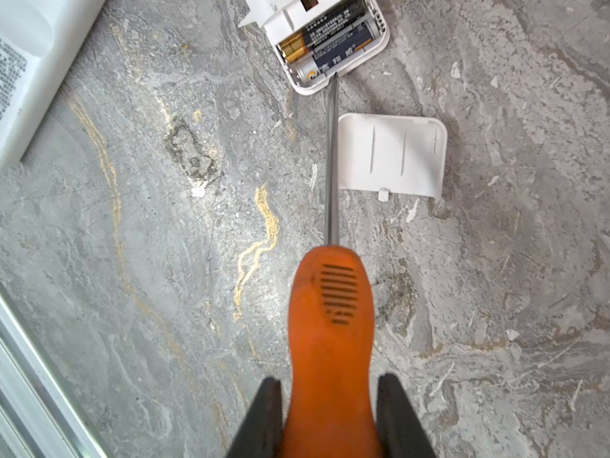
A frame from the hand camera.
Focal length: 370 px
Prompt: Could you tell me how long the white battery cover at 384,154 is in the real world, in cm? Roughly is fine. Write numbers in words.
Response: Five centimetres

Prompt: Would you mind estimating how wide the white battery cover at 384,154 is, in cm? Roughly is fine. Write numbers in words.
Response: Four centimetres

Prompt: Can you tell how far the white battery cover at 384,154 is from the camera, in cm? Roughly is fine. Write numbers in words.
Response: Nineteen centimetres

